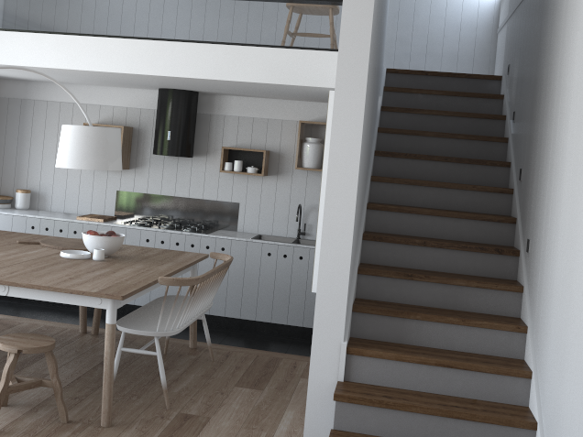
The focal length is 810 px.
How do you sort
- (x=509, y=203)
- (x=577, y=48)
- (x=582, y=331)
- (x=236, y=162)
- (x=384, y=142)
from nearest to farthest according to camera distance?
(x=582, y=331) → (x=577, y=48) → (x=509, y=203) → (x=384, y=142) → (x=236, y=162)

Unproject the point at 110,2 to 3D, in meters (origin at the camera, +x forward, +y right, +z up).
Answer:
(6.56, -1.51, 1.80)

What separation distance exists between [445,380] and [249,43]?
317 cm

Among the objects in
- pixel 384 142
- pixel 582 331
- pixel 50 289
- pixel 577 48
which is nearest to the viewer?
pixel 582 331

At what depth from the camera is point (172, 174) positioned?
8.47m

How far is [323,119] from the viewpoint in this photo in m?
8.23

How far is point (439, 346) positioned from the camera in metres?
4.86

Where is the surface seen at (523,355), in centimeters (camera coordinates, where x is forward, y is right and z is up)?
(480, 132, -78)

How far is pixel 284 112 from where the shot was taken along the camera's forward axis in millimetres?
8272

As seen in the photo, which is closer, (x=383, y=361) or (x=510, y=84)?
(x=383, y=361)

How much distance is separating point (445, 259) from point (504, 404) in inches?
43.7

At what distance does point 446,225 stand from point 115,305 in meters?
2.34

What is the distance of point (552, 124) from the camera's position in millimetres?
4606

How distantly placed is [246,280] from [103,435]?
3.49 metres

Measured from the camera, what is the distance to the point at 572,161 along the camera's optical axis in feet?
13.1

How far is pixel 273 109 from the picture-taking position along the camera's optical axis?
27.2ft

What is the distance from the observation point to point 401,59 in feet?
26.5

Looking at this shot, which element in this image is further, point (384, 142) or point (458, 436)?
point (384, 142)

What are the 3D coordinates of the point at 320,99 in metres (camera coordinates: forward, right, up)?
(7.76, 0.27, 1.15)

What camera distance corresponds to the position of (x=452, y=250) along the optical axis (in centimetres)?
535

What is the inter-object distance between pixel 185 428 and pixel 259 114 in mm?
4261

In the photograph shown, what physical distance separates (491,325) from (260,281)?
3.37 metres

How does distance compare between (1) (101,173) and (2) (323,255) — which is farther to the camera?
(1) (101,173)
